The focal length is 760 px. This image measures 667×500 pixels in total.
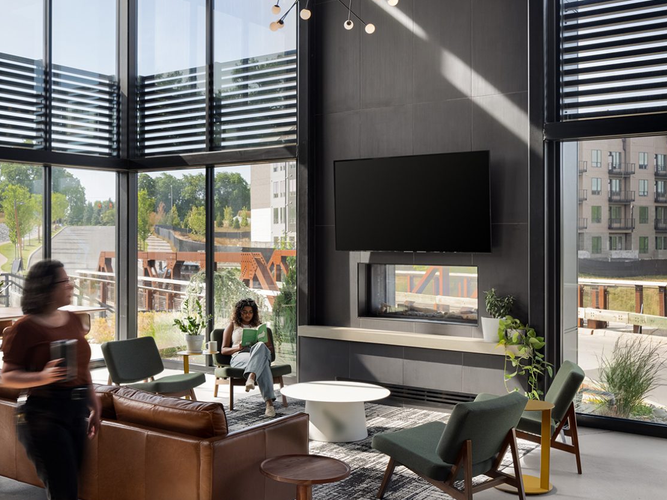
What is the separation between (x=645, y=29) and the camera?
6879mm

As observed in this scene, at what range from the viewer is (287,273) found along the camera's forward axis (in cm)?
870

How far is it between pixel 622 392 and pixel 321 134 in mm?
3931

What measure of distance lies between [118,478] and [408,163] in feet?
15.5

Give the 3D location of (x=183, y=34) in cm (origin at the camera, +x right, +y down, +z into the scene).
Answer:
(-188, -271, 946)

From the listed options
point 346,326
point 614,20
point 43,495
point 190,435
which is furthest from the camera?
point 346,326

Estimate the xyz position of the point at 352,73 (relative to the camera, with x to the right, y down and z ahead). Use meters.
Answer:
(0.18, -1.88, 8.22)

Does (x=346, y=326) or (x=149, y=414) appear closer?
(x=149, y=414)

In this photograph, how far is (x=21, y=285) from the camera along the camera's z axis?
8593 mm

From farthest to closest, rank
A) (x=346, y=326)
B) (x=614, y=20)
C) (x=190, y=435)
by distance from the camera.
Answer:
(x=346, y=326), (x=614, y=20), (x=190, y=435)

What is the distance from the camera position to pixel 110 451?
3992 millimetres

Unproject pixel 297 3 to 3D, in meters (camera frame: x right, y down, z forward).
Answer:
(-0.42, -2.78, 8.65)

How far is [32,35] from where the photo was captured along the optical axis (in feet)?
28.5

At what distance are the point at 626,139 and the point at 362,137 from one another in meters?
2.53

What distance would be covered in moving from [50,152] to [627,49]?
619 centimetres

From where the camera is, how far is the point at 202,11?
9.33m

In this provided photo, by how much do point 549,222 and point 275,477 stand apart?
433 centimetres

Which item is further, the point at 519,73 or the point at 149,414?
the point at 519,73

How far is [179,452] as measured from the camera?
373 cm

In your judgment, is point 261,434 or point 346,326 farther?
point 346,326

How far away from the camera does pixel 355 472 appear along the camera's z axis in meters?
5.46

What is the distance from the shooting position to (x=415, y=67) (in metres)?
7.85

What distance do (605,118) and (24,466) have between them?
18.0ft
